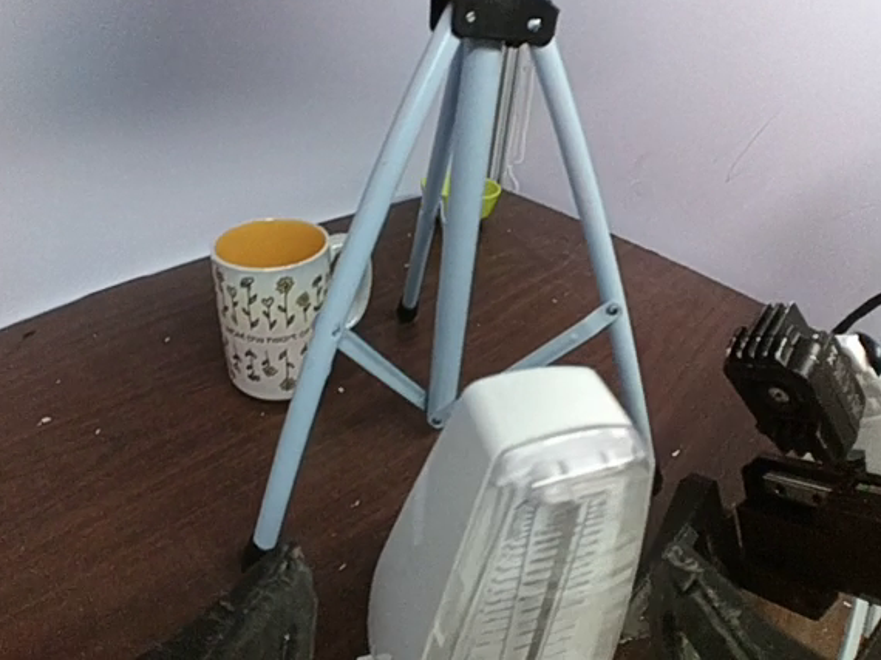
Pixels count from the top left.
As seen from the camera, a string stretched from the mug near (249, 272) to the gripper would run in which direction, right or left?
right
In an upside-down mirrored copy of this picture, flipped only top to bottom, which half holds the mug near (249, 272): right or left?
left
